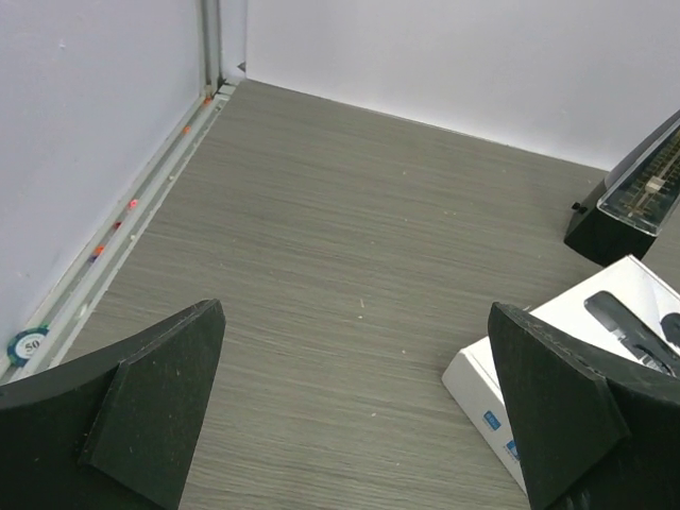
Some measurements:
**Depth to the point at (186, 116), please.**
Approx. 68.3 cm.

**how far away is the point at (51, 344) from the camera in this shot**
Approx. 41.4 cm.

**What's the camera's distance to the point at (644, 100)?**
Approx. 66.6 cm.

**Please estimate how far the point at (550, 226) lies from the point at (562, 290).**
Approx. 11.3 cm.

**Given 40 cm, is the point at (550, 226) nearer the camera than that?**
Nope.

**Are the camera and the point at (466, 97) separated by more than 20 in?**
Yep.

